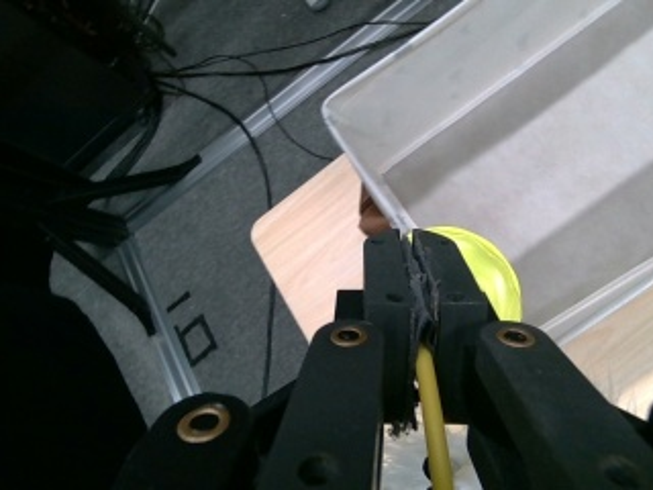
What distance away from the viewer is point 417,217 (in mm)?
539

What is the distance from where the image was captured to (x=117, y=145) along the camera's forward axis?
5.426 ft

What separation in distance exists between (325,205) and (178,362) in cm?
100.4

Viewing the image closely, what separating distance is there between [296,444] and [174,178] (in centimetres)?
154.4

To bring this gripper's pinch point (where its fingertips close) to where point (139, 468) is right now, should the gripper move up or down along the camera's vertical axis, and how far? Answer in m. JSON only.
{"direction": "down", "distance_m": 0.018}

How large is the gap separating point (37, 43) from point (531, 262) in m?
1.381

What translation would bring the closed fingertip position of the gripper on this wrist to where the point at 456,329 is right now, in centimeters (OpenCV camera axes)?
(0.5, 0.9, -2.8)

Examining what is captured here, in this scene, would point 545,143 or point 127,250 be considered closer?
point 545,143

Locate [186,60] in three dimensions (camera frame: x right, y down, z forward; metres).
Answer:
(-0.495, -0.661, 1.632)

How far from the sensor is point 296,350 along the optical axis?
125.3 centimetres

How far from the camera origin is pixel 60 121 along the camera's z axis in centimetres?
146.0

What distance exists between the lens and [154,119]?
162.7 centimetres

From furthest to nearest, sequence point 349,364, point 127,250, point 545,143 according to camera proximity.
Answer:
1. point 127,250
2. point 545,143
3. point 349,364

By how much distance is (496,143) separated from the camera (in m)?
0.517

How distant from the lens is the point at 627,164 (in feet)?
1.503

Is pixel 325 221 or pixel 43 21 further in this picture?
pixel 43 21

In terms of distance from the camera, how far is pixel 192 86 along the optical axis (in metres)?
1.593

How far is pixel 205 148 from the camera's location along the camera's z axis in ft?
4.976

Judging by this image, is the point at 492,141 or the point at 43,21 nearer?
the point at 492,141

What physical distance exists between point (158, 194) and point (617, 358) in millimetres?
1438

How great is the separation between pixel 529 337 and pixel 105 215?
163.4cm

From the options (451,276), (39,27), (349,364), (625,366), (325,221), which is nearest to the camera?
(349,364)

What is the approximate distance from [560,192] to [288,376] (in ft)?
3.125

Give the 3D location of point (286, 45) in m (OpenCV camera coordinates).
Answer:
(-0.127, -0.655, 1.473)

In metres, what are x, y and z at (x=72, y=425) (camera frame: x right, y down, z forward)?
(-0.587, 0.421, 1.082)

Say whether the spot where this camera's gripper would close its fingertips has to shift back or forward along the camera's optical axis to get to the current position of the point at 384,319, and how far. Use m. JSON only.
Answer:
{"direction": "back", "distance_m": 0.026}

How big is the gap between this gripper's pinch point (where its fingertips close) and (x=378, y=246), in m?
0.015
